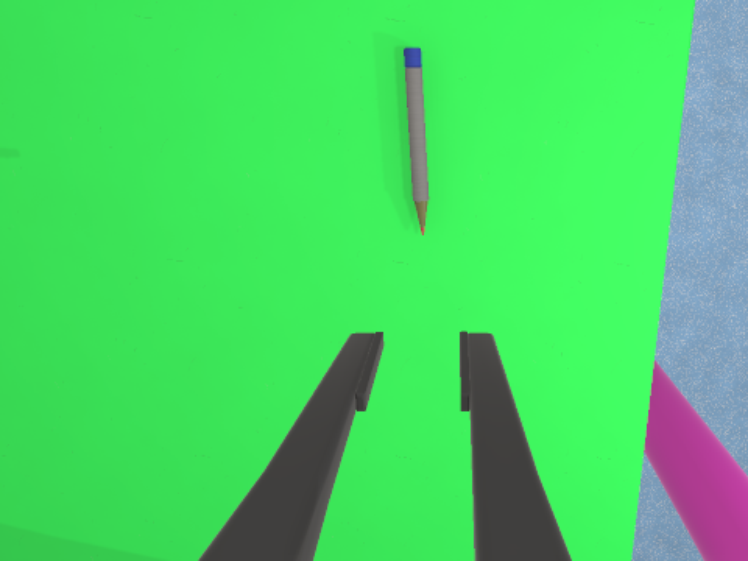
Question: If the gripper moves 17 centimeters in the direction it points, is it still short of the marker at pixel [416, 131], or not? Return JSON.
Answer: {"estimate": true}

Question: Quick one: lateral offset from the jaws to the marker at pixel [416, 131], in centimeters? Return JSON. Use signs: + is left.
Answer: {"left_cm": 2.0}

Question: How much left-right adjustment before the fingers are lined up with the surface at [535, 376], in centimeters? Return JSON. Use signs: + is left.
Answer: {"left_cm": -7.3}

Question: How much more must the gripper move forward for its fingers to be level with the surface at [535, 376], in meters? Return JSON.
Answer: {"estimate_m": 0.284}

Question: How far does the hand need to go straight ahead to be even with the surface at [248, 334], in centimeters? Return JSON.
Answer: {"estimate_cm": 28.4}

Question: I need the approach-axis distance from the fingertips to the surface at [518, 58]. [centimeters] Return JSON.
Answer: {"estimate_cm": 29.7}

